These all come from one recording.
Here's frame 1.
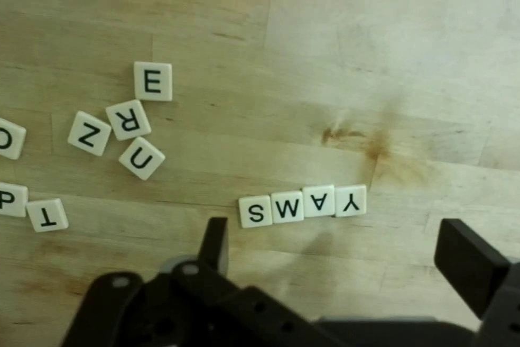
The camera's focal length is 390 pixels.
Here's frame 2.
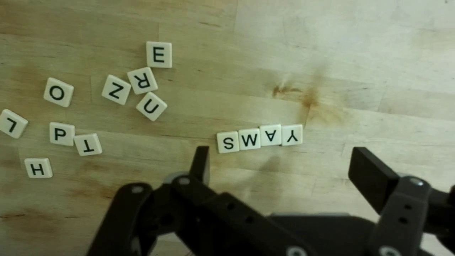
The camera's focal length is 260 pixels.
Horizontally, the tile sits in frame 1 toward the left.
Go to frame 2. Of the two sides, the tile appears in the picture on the left.
